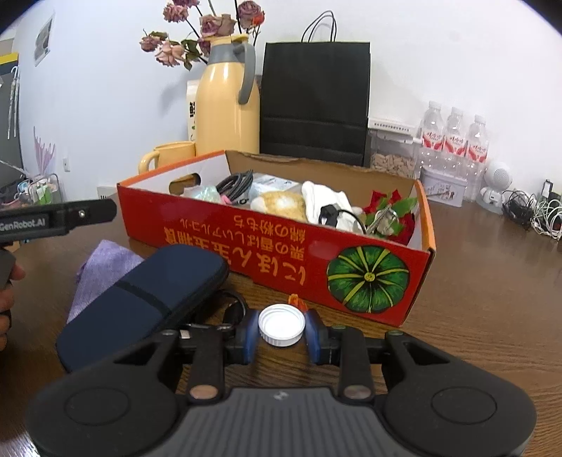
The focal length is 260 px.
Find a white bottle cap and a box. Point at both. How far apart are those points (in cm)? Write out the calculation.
White bottle cap: at (281, 322), depth ≈ 12.4 cm
Box: at (371, 278), depth ≈ 17.6 cm
Difference in the image plane ≈ 6.5 cm
Depth difference = 17.6 - 12.4 = 5.2 cm
Distance = √(difference in the image plane² + depth difference²) = √(6.5² + 5.2²) = 8.3 cm
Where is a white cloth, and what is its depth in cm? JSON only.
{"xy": [317, 195], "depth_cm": 24.3}
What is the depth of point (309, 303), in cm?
21.0
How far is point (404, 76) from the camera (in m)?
0.489
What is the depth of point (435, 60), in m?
0.432
